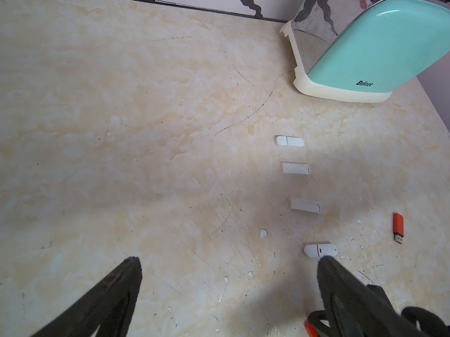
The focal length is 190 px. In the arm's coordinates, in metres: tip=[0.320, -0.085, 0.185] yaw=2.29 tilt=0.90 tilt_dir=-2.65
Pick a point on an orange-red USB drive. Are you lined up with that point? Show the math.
Orange-red USB drive: at (398, 226)
Going straight down, the gripper lands at: (191, 255)
Offset right in the picture ~ 0.393 m
Offset up in the picture ~ 0.042 m
Picture right, in the arm's axes = (cos(yaw), sin(yaw)) = (cos(2.29), sin(2.29)) = (-0.659, 0.752)
Picture up, in the arm's axes = (-sin(yaw), cos(yaw)) = (-0.752, -0.659)
Move = offset right * picture right + offset up * picture up = 0.393 * (-0.659, 0.752) + 0.042 * (-0.752, -0.659) = (-0.291, 0.268) m
New position = tip + move = (0.320, -0.085) + (-0.291, 0.268) = (0.029, 0.183) m
Length of the move = sqrt((-0.291)**2 + 0.268**2) = 0.396 m
Lined up (within 0.02 m)? 0.396 >= 0.02, so no
